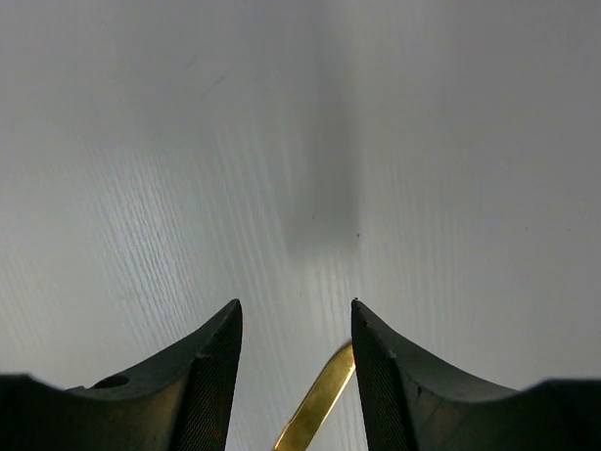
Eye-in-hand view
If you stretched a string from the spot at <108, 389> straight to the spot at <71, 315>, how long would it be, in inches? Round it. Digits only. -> 7
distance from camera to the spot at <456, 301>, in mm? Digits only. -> 214
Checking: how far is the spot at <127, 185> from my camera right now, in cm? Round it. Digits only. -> 18
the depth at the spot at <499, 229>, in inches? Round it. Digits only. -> 8
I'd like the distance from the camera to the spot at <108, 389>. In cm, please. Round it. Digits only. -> 6
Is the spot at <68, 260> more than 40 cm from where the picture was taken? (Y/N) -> N.
